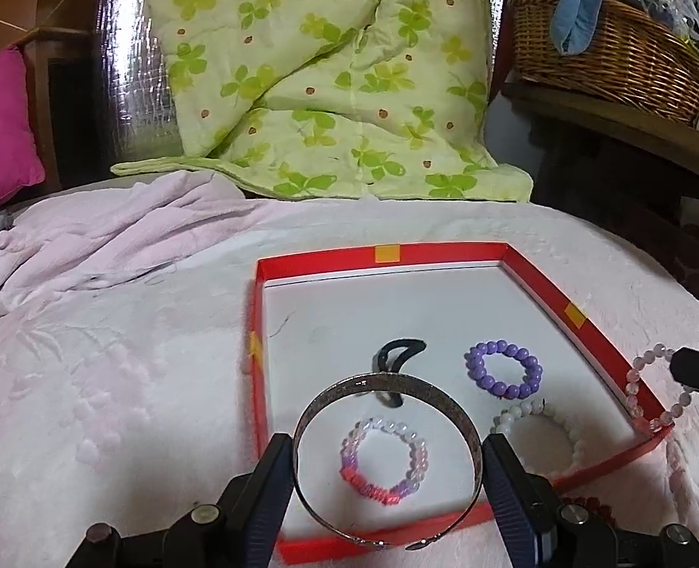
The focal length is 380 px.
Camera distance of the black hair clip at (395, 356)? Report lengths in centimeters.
27.1cm

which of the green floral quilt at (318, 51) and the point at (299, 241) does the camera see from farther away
The green floral quilt at (318, 51)

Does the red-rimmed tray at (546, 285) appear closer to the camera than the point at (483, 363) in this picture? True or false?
False

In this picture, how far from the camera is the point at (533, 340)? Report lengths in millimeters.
290mm

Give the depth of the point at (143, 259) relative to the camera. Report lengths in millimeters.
440mm

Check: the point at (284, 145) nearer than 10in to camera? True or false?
False

